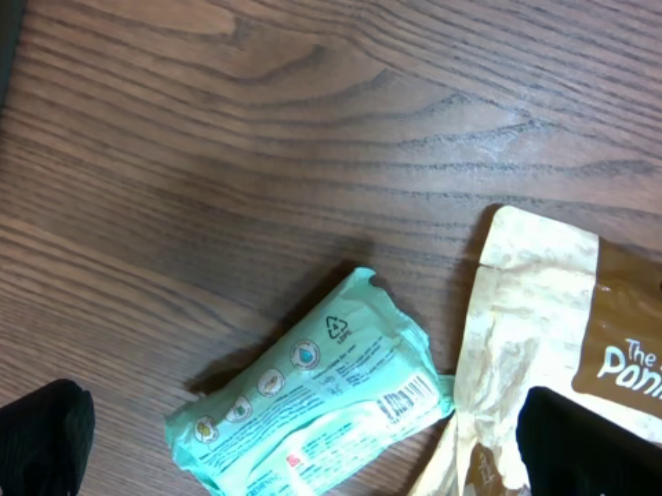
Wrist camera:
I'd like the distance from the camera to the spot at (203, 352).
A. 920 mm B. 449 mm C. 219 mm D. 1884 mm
C
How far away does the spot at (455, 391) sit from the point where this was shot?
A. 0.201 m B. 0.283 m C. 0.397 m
A
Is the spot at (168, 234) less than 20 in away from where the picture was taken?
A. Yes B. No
A
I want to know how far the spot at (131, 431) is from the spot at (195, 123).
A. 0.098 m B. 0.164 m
B
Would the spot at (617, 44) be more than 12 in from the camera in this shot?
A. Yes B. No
B
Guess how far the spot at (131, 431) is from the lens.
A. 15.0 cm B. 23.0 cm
B
